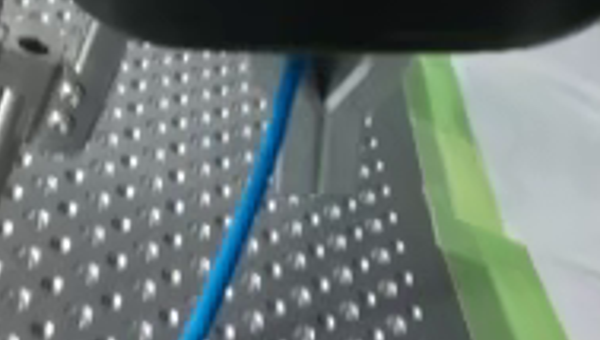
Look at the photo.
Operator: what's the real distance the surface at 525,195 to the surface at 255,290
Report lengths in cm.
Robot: Roughly 21.0 cm
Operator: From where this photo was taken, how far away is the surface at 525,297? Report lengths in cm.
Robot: Roughly 42.7 cm
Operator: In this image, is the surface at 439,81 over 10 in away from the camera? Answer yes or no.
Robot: Yes
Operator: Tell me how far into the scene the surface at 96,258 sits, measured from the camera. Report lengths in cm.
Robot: Roughly 32.5 cm
